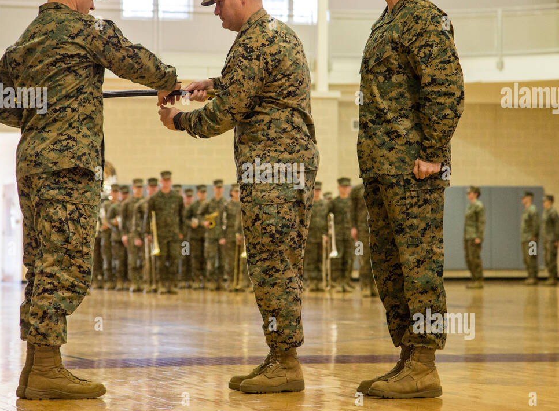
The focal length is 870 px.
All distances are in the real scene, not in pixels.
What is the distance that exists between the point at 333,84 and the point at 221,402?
49.4 feet

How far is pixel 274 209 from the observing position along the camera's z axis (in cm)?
407

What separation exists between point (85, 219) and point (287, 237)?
0.93 m

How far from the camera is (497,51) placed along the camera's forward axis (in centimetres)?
1763

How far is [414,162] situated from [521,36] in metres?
14.6

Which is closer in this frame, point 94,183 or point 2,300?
point 94,183

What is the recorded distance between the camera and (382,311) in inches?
400

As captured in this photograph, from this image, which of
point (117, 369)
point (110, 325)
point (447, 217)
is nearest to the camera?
point (117, 369)

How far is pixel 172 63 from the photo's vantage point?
16705 mm

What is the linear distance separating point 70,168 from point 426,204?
1609 mm

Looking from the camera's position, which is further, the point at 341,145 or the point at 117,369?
the point at 341,145

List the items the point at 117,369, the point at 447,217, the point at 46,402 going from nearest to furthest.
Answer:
the point at 46,402, the point at 117,369, the point at 447,217

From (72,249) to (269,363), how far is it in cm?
110

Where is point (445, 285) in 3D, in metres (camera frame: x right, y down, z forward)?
(3.47, 1.67, 18.11)

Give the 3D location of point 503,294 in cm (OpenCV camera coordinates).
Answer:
(374, 148, 1454)

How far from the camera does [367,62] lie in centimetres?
413

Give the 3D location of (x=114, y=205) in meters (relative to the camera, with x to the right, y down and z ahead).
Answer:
(-3.27, -0.01, 17.16)

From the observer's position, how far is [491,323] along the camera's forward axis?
28.0ft

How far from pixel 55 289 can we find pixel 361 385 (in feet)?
4.86

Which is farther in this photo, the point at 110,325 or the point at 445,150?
the point at 110,325

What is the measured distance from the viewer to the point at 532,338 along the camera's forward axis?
6.99m

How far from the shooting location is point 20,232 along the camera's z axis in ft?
63.2

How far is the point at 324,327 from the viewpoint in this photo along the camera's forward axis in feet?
26.6
